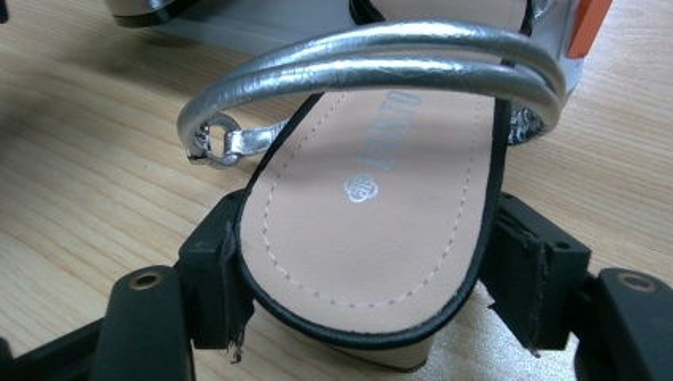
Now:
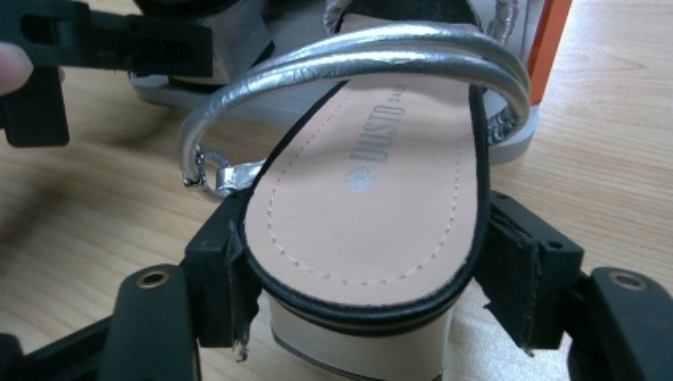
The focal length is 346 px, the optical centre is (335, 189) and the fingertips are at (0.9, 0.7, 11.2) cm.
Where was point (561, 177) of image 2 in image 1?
[598, 138]
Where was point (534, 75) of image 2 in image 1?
[582, 26]
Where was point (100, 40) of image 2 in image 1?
out of view
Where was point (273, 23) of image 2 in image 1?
out of view
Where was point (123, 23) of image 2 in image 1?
out of view
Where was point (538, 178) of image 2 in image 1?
[573, 138]
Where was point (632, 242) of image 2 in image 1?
[669, 210]
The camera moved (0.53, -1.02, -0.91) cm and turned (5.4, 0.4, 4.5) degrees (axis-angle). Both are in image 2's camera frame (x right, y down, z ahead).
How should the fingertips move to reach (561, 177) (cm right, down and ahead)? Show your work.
Same point in image 1: (598, 138)
Lens distortion: small
Corrected for the turn = (598, 138) rotated by (-5.4, -0.4, -4.5) degrees = (588, 151)
Disparity in x = 588 - 561 = 27 px
Pixels from centre = 588 - 335 = 253 px
Depth = (focal length × move right - pixels from centre × move ahead) / disparity = (346 × 0.53 - 253 × (-0.91)) / 27 = (183.38 - (-230.23)) / 27 = 413.61 / 27 = 15.3 cm
Right of the camera = (x - centre x) × depth / focal length = (561 - 335) × 15.3 / 346 = 10.0 cm
Down from the camera = (y - centre y) × depth / focal length = (177 - 189) × 15.3 / 346 = -0.5 cm
From the fingertips = (right, down, depth) - fingertips = (10.0, -0.5, 15.3) - (0.9, 0.7, 11.2) = (9.1, -1.2, 4.1) cm
Would closing now pinch that exact spot? no
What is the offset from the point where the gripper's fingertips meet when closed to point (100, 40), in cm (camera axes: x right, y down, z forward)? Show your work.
Same point in image 1: out of view, so can't triangulate
Depth by eye ≈ 12.2 cm
Right of the camera = (x - centre x) × depth / focal length = (100 - 335) × 12.2 / 346 = -8.3 cm
Down from the camera = (y - centre y) × depth / focal length = (40 - 189) × 12.2 / 346 = -5.3 cm
From the fingertips = (right, down, depth) - fingertips = (-8.3, -5.3, 12.2) - (0.9, 0.7, 11.2) = (-9.2, -6.0, 1.0) cm
Would closing now pinch that exact spot? no
